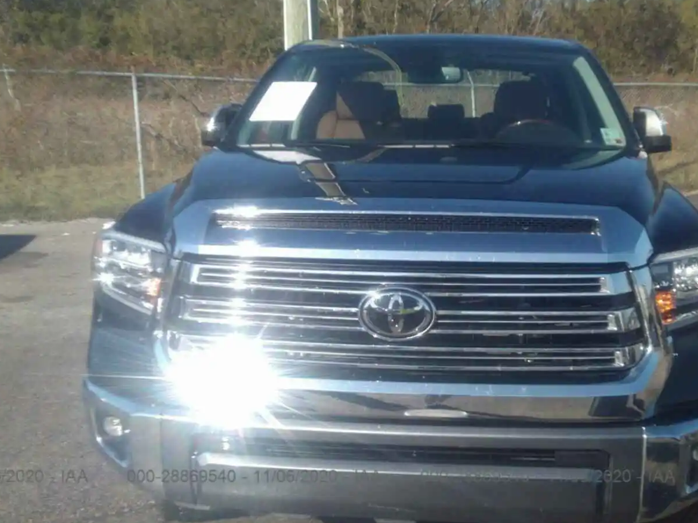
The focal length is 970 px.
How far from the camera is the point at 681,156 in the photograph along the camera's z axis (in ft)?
64.1

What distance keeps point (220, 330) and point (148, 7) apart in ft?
93.6

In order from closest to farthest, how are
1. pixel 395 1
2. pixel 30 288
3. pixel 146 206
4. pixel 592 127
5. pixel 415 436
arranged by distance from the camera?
pixel 415 436 < pixel 146 206 < pixel 592 127 < pixel 30 288 < pixel 395 1

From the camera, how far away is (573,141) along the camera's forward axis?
4.26m

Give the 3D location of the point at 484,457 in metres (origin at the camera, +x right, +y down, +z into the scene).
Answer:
(0.40, 0.57, 2.82)

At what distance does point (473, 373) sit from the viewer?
9.43 feet

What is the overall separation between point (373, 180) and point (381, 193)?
18cm

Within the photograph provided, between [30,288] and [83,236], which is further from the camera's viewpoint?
[83,236]

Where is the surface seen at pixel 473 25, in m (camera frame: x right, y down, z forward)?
(3.52, -6.66, 27.22)

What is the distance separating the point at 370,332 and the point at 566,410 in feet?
2.03

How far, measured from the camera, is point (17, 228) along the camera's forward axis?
11999 millimetres

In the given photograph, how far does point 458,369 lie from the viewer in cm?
288

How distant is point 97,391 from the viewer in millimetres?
3212

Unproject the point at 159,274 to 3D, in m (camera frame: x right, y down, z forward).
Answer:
(-0.61, 0.04, 3.17)

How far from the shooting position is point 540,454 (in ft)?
9.21

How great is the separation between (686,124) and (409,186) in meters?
17.5

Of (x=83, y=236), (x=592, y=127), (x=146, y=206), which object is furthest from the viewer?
(x=83, y=236)

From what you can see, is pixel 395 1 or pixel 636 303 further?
pixel 395 1

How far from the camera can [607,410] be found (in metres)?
2.80

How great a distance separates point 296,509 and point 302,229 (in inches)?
33.5

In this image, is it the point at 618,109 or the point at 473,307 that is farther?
the point at 618,109

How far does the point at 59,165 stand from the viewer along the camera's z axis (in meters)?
16.0

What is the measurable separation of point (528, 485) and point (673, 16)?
33529mm
